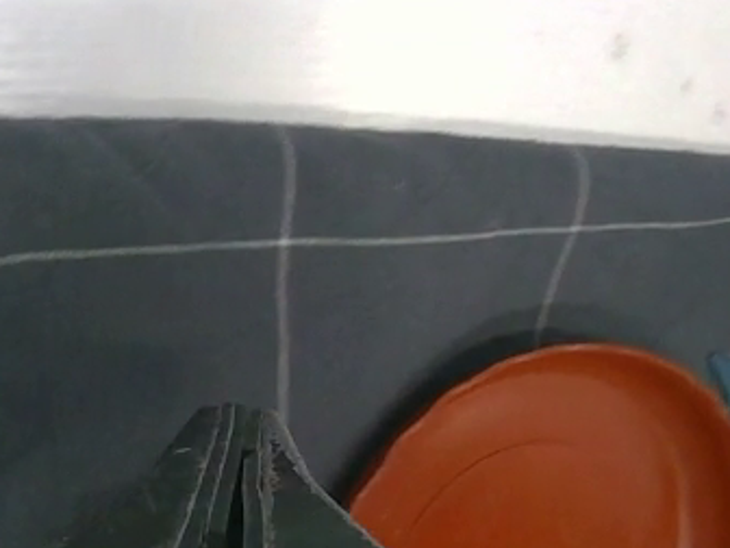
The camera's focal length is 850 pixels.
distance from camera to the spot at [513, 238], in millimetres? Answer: 236 millimetres
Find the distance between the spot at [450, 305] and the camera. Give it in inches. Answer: 9.0 inches
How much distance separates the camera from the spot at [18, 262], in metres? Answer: 0.168 metres
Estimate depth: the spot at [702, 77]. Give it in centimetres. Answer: 26.9 centimetres
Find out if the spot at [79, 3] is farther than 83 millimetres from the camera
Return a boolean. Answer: true
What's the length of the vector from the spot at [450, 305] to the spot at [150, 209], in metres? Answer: 0.086 metres
